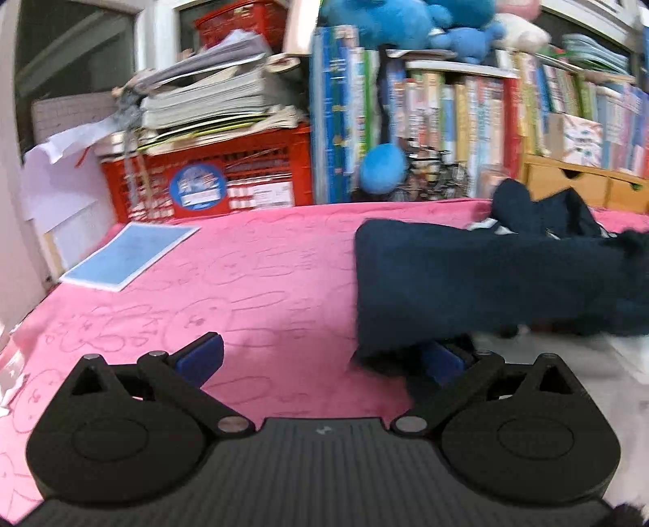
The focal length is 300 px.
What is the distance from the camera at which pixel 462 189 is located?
0.471m

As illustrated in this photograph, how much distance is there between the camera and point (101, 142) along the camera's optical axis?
383 millimetres

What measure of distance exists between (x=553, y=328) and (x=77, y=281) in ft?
1.711

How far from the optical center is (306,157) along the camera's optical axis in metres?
0.413

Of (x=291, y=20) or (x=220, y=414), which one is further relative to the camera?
(x=291, y=20)

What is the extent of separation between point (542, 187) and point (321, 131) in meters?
0.398

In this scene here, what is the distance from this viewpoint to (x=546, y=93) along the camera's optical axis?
0.406 metres

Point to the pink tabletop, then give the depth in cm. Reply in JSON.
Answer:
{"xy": [252, 276], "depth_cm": 29.6}

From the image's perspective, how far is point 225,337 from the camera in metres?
0.216

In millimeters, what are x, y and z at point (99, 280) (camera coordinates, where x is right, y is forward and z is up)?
(-285, 308, -23)

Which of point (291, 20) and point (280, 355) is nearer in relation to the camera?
point (280, 355)

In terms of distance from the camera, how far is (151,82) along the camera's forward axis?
0.348m

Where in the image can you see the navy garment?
[479,280]

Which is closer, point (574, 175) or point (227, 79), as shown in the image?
point (227, 79)

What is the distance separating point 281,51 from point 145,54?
1.304 ft

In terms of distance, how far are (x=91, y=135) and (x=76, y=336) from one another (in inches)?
12.00

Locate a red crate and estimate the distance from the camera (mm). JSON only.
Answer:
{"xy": [207, 178], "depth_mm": 435}

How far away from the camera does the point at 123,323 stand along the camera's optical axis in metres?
0.234

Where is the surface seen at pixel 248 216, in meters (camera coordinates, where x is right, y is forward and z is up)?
(-0.111, 0.438, 0.069)

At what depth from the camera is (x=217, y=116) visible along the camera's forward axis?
35.1cm

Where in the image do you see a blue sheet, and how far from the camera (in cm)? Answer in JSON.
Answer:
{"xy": [130, 256], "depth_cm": 36.2}
